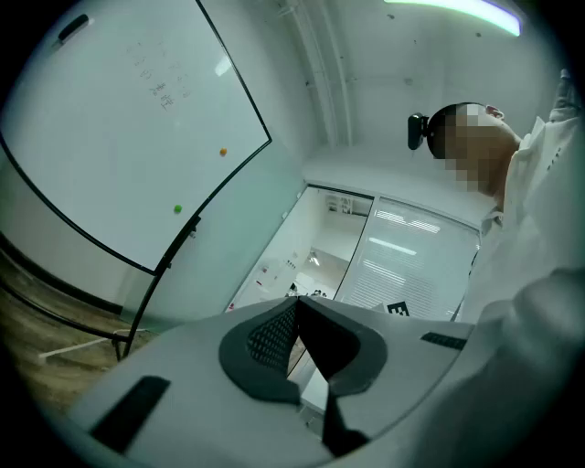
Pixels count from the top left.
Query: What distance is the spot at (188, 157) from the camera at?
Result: approximately 0.44 m
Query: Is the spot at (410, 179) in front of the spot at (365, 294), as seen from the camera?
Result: no
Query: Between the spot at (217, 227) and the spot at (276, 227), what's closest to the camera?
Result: the spot at (217, 227)
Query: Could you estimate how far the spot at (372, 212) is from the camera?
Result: approximately 1.30 m
